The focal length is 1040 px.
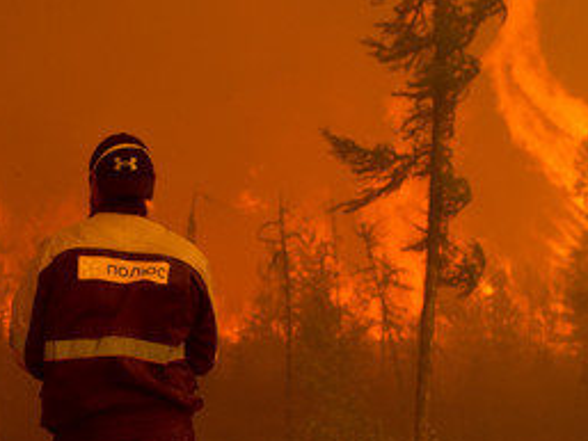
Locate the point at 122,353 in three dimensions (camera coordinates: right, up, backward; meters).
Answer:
(-0.80, -0.62, -4.75)

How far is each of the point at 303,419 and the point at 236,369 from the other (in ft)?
35.5

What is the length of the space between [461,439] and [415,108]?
21.7 m

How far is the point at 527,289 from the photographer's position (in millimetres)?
71514

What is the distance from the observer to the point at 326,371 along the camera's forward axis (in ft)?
97.5

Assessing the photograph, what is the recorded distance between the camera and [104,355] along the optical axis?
4.72 metres

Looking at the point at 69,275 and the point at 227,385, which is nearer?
the point at 69,275

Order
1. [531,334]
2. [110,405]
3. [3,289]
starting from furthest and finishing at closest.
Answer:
[531,334] → [3,289] → [110,405]

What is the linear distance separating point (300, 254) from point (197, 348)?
30544mm

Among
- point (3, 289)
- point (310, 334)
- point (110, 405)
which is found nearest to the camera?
point (110, 405)

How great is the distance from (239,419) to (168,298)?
3593 cm

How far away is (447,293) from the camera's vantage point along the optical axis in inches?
2589

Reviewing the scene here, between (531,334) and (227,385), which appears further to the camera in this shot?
(531,334)

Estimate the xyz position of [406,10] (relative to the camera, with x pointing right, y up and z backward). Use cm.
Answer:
(210, 407, -2070)

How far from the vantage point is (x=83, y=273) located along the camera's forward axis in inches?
188

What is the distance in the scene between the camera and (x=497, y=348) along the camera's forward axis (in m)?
55.9

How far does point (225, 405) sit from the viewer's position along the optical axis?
4107 cm

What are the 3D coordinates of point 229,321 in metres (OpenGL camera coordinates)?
(-4.23, -6.51, -67.30)

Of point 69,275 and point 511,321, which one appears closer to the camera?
point 69,275

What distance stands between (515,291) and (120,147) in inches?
3068

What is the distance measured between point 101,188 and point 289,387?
2873 centimetres

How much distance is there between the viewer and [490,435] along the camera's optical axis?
4101cm

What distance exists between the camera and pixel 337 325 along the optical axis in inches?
1274
